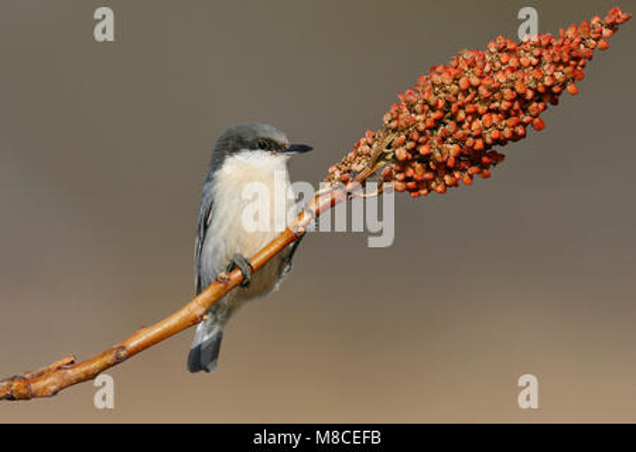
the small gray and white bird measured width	0.037 m
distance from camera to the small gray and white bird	0.370 m
